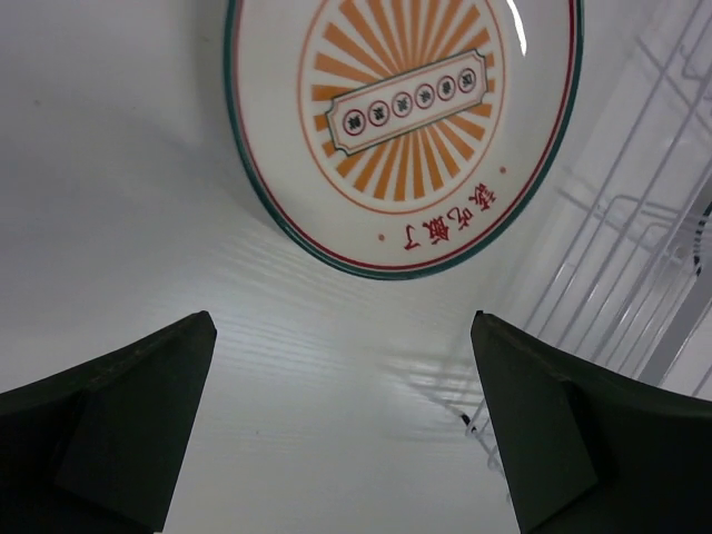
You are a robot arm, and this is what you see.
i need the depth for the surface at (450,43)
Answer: Roughly 22.1 cm.
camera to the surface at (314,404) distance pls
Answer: Roughly 27.2 cm.
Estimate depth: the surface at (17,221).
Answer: Roughly 16.6 cm.
